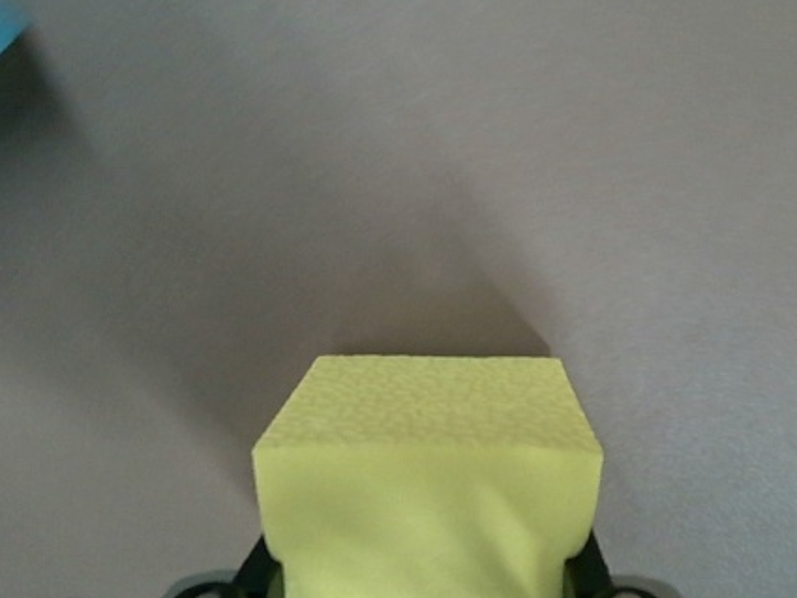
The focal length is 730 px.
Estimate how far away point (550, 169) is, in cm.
17.9
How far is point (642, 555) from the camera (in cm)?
19.8
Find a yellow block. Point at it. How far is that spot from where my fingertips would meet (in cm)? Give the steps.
Where the fingertips would meet: pixel (432, 563), depth ≈ 16.4 cm
Yellow block: pixel (428, 482), depth ≈ 12.6 cm
Forward = object depth − fingertip depth = 12.6 − 16.4 = -3.8 cm
Right of the fingertips ≈ 0.2 cm
Down from the fingertips ≈ -2.9 cm
Total distance = √(forward² + right² + down²) = √((-3.8)² + 0.2² + (-2.9)²) = 4.8 cm
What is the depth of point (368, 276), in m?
0.182
